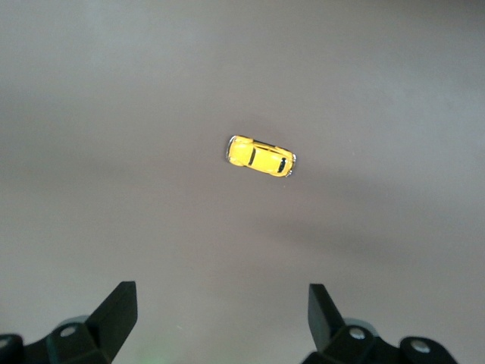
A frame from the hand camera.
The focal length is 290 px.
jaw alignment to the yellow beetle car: 0.02 meters right; 0.07 meters up
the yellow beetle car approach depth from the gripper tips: 0.31 meters
